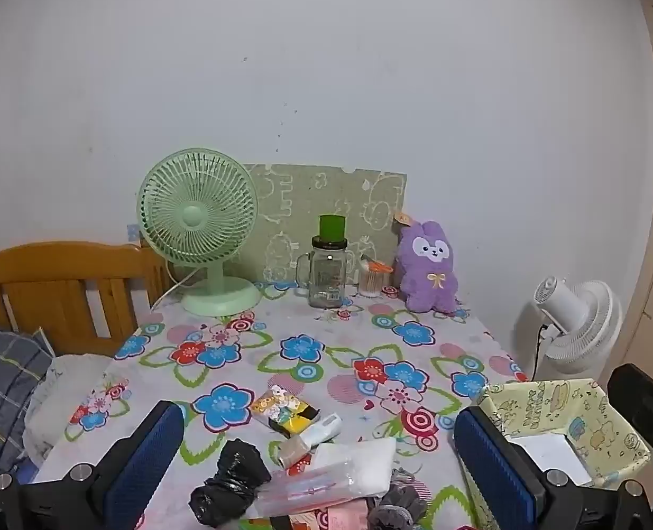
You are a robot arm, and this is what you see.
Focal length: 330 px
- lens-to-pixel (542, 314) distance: 900 mm
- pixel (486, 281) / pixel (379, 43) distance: 690 mm
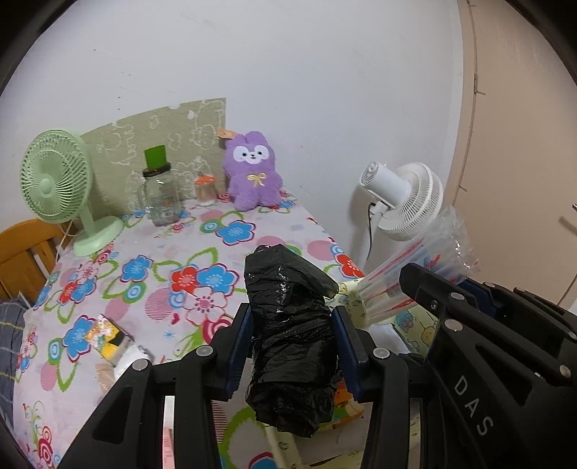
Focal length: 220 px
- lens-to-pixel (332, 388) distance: 90 mm
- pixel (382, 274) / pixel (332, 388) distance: 98 mm
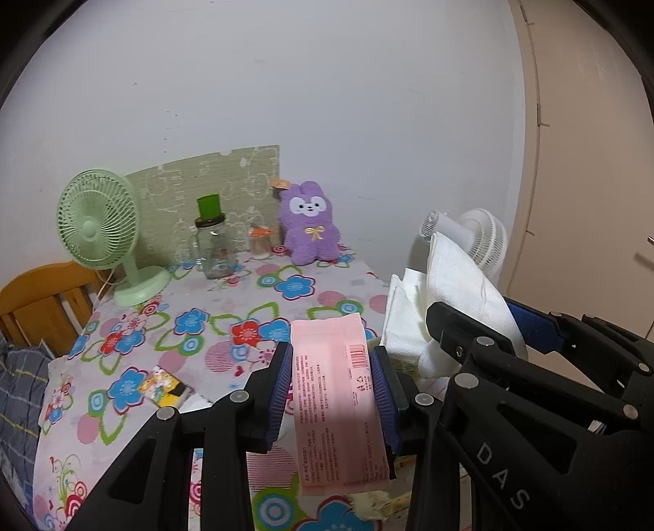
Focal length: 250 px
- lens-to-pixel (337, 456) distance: 86 mm
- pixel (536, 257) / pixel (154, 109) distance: 1477 mm
